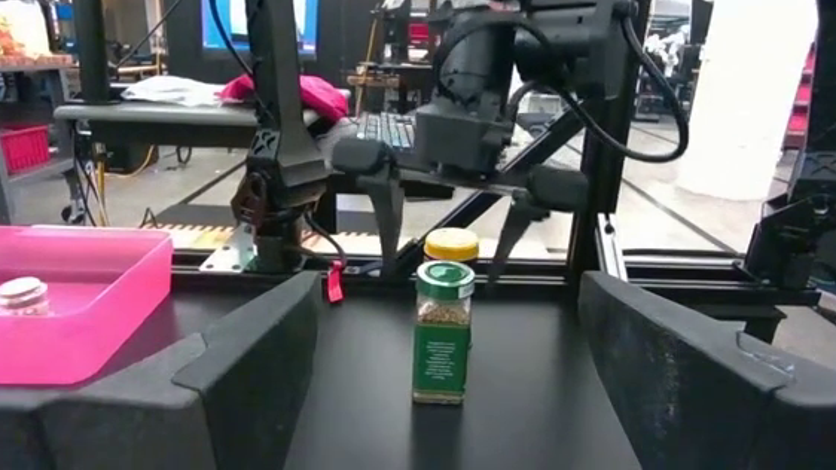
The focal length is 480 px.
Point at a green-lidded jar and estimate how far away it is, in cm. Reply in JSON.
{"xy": [445, 277], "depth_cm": 36.2}
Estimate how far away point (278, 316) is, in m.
0.081
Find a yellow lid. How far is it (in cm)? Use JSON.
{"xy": [452, 244], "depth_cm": 41.6}
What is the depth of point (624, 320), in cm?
8.8
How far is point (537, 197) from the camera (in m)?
0.333
